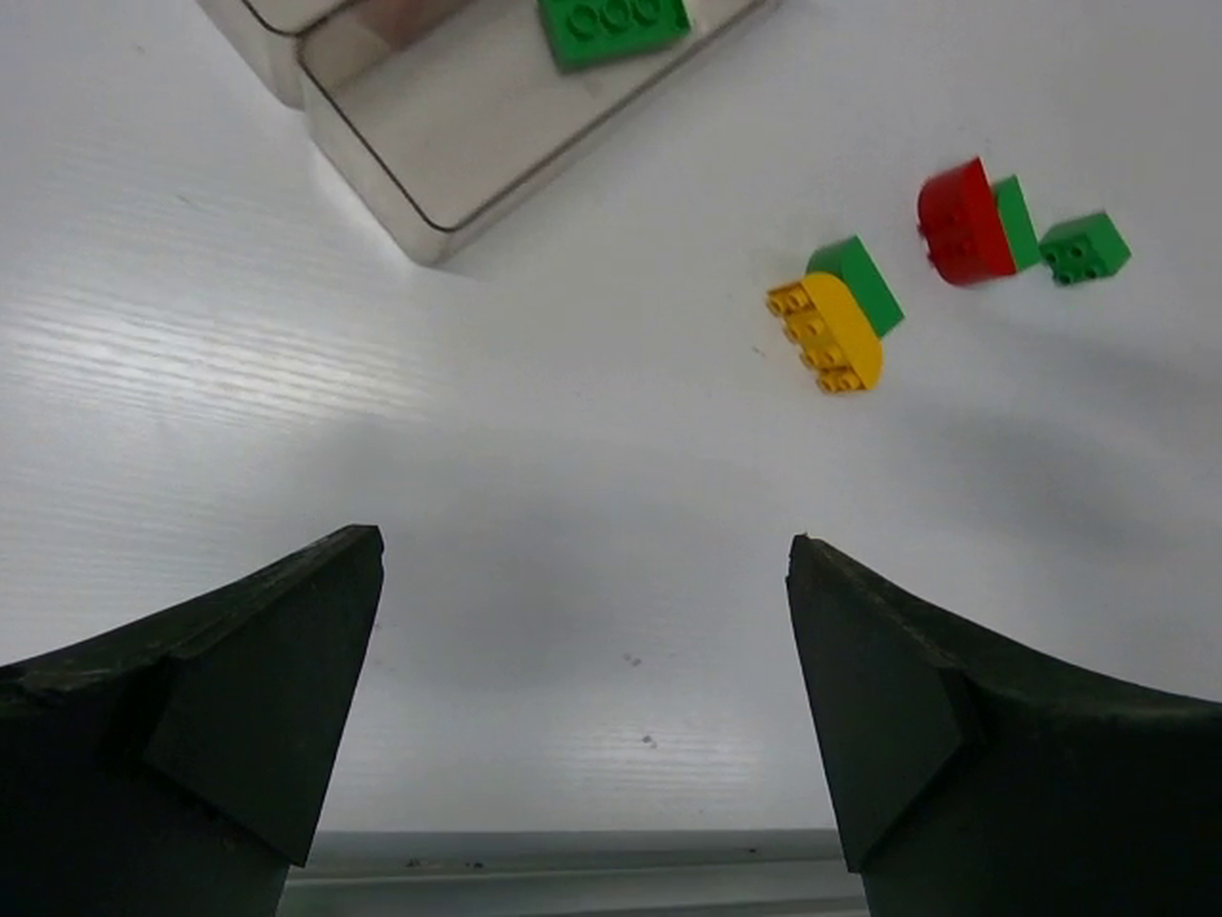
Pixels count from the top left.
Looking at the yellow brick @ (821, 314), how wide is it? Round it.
0.03 meters
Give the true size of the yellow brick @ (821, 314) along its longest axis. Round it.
0.06 meters
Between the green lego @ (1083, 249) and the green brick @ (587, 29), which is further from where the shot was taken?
the green lego
